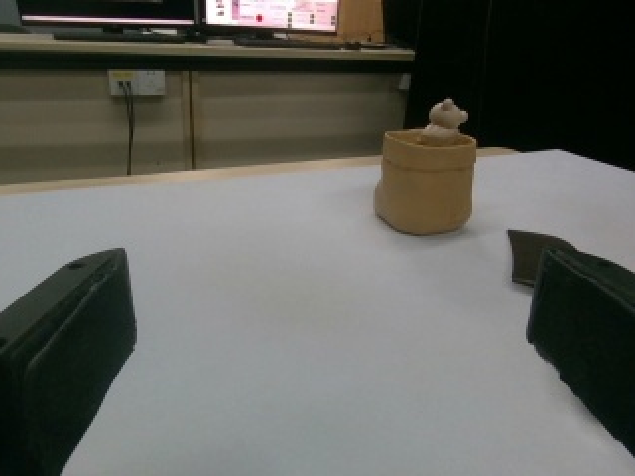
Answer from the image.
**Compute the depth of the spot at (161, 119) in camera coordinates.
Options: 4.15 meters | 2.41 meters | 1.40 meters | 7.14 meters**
1.40 meters

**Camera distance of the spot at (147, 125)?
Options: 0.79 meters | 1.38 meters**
1.38 meters

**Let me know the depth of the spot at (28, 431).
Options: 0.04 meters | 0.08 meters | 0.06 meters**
0.06 meters

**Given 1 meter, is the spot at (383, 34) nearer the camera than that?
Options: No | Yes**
No

